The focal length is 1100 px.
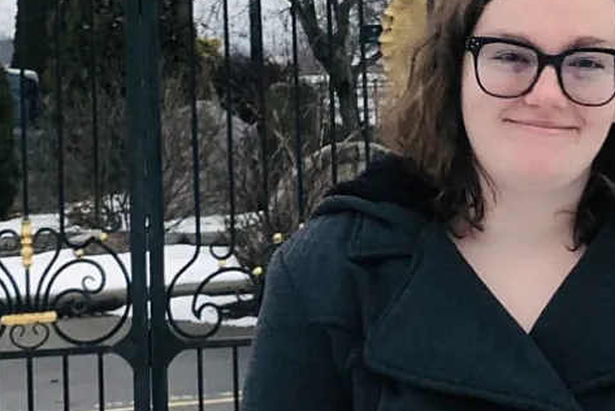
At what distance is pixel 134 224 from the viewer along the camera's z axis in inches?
148

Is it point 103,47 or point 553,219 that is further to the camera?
point 103,47

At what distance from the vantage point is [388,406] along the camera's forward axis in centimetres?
139

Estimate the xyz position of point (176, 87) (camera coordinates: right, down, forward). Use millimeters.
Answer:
(-895, -805, 7707)

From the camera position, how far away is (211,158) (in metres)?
8.29

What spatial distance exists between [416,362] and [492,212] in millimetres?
255

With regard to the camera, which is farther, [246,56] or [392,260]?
[246,56]

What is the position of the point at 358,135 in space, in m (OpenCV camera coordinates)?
(0.22, -0.30, 4.71)

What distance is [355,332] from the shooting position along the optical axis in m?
1.44

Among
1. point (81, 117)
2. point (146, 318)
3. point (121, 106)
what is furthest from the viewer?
point (81, 117)

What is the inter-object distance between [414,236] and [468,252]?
0.26ft

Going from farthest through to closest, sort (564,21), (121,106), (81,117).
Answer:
1. (81,117)
2. (121,106)
3. (564,21)

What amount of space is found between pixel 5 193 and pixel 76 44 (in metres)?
2.12

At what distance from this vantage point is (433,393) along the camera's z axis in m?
1.38

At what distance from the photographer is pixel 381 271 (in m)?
1.47

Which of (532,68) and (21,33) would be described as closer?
(532,68)

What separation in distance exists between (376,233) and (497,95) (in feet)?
0.82

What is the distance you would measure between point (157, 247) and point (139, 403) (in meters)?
0.53

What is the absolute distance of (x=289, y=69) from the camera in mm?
5334

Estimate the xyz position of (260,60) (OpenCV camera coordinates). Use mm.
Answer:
(-166, -520, 4016)

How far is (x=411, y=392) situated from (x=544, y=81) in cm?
43

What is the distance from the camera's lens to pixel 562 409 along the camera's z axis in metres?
1.32

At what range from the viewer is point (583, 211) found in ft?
4.88
